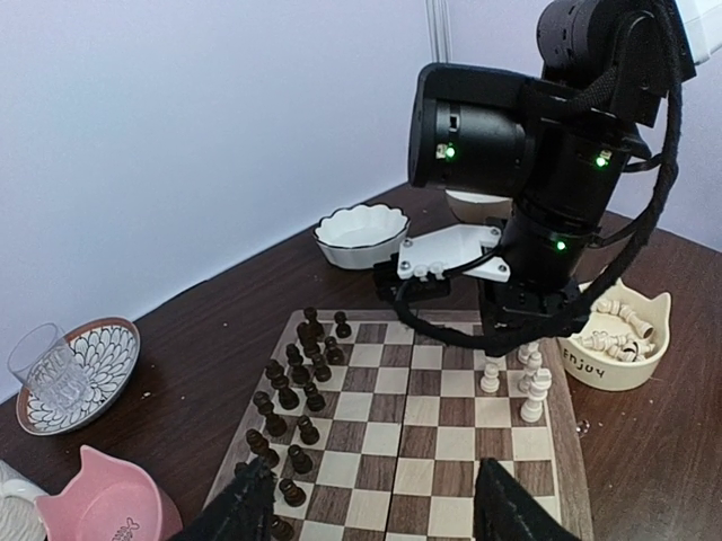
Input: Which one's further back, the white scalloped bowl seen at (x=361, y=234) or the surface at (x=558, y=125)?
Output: white scalloped bowl seen at (x=361, y=234)
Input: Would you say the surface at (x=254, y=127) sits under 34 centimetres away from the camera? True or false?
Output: false
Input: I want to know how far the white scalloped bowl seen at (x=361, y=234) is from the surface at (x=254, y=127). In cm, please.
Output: 25.1
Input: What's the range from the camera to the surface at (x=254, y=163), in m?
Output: 0.590
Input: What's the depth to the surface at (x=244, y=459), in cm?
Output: 27.9
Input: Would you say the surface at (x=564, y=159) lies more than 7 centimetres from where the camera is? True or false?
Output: true
